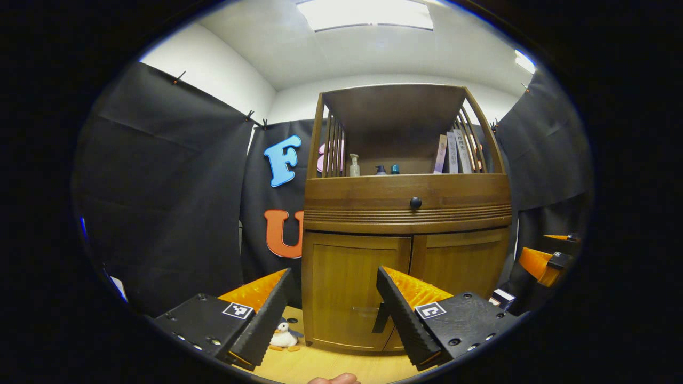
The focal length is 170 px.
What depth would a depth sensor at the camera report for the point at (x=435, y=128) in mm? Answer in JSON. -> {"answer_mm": 633}
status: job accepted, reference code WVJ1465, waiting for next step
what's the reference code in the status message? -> it's WVJ1465
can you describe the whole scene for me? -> a tall brown wooden cabinet stands in front of black curtains, with some books and small bottles on its open shelf. big colourful letters hang on the curtain to the left, and a white toy bird sits on the floor below. the black and orange gripper jaws reach in from the bottom of the view.
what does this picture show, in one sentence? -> it's a fisheye view of a wooden cabinet in a black-curtained space, with gripper jaws in the foreground.
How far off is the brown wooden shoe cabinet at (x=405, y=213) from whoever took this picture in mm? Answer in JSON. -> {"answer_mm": 339}
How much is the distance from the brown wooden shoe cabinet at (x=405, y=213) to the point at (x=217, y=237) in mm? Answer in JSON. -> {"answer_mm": 815}
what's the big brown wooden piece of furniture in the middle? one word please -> cabinet
